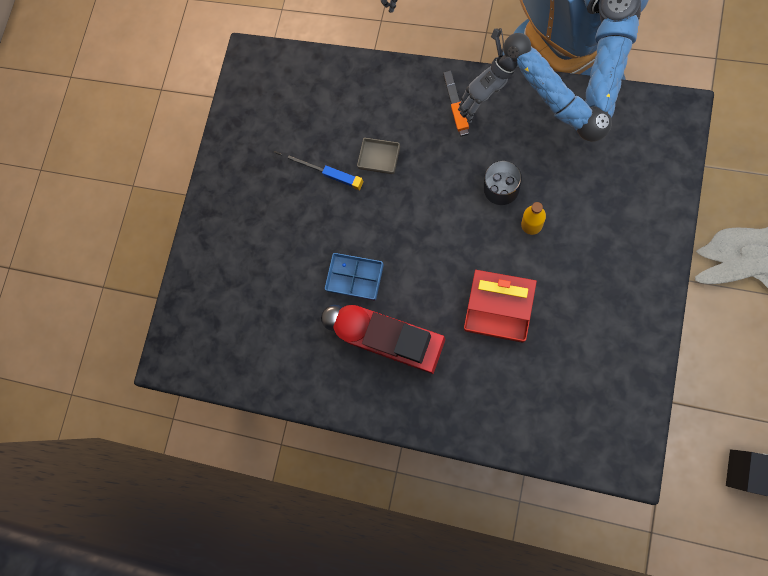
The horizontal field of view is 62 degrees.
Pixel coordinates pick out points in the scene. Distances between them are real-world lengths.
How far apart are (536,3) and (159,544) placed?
185.7cm

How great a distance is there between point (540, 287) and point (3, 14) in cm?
312.2

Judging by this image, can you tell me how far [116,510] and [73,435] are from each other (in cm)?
178.1

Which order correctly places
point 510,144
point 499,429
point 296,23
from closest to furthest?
point 499,429
point 510,144
point 296,23

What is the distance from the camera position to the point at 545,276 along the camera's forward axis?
1.907 m

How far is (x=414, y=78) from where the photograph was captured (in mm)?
2094

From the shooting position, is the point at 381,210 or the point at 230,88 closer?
the point at 381,210

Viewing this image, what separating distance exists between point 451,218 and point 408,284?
0.246m

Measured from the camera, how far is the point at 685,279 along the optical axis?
6.072 ft

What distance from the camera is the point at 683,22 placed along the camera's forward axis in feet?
9.271

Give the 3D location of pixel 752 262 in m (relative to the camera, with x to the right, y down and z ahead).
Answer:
(1.466, -0.101, 2.544)

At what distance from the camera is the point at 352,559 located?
4.242 feet

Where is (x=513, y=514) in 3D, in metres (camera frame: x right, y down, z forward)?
(0.510, 0.892, 2.517)

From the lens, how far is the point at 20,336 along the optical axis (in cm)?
296.0

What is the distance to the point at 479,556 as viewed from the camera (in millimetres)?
1584

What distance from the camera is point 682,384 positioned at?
2.528 m

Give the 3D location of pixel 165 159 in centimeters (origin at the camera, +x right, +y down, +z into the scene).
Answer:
(-103.9, -61.1, 304.1)

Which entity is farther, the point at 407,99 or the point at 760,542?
the point at 760,542

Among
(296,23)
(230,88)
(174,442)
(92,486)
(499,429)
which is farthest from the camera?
(296,23)

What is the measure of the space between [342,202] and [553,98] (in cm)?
71.3

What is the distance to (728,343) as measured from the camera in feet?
8.317

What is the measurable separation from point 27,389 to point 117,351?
0.454 metres

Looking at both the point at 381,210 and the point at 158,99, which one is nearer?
the point at 381,210
